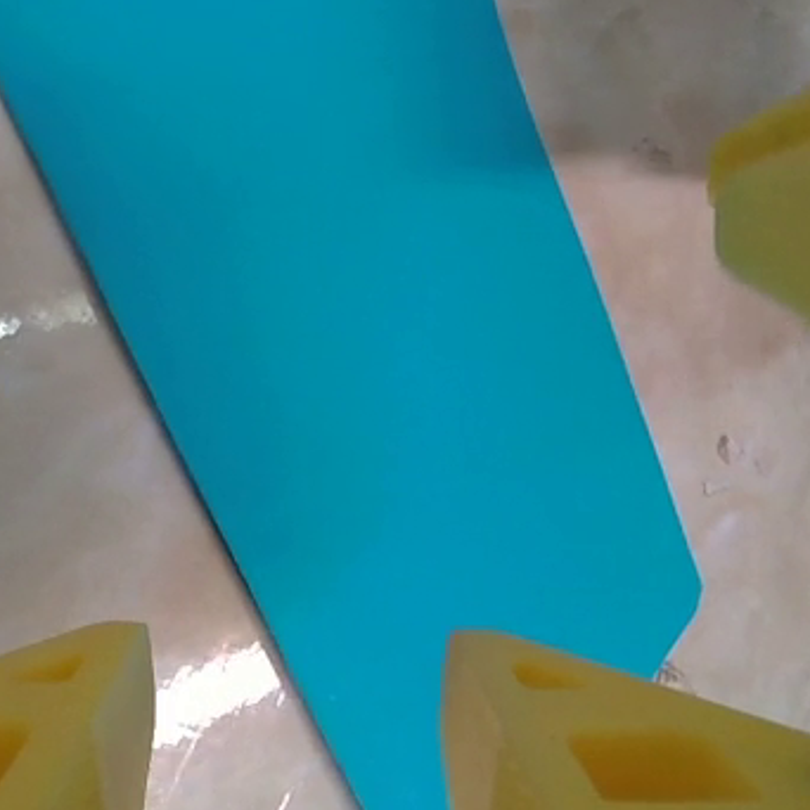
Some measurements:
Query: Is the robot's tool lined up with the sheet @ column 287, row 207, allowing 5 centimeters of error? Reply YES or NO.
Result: YES
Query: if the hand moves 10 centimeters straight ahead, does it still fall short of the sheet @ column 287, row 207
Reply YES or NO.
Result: NO
